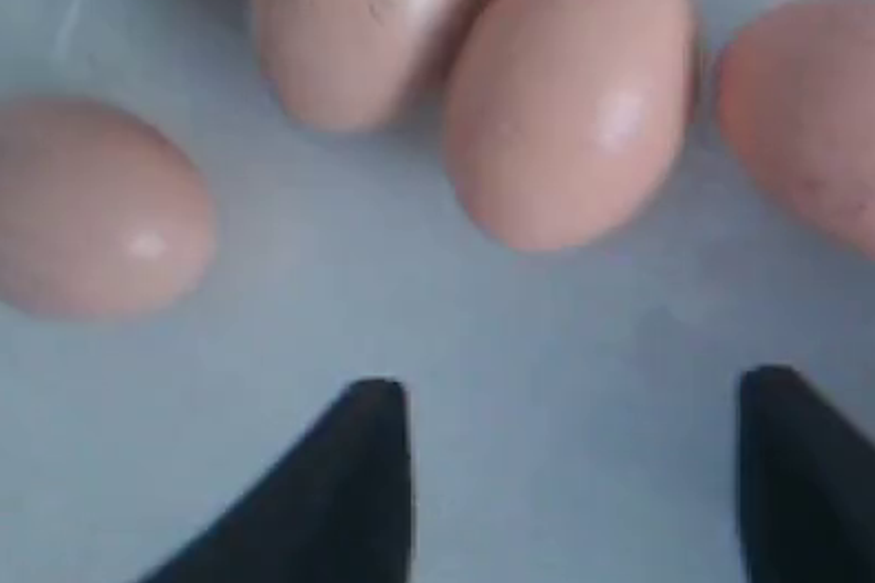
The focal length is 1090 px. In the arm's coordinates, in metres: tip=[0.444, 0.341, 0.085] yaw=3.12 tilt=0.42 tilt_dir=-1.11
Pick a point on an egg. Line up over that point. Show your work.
Egg: at (62, 204)
Where the gripper would land: (659, 327)
Gap right in the picture ≈ -0.109 m
Gap up in the picture ≈ 0.024 m
Picture right, in the arm's axes = (cos(yaw), sin(yaw)) = (cos(3.12), sin(3.12)) = (-1.000, 0.022)
Picture up, in the arm's axes = (-sin(yaw), cos(yaw)) = (-0.022, -1.000)
Move = gap right × picture right + gap up × picture up = -0.109 × (-1.000, 0.022) + 0.024 × (-0.022, -1.000) = (0.108, -0.026) m
Goal = tip + move = (0.444, 0.341) + (0.108, -0.026) = (0.552, 0.315) m
Length of the move = √(0.108² + (-0.026)²) = 0.111 m
Already lined up (within 0.02 m)? 0.111 ≥ 0.02, so no
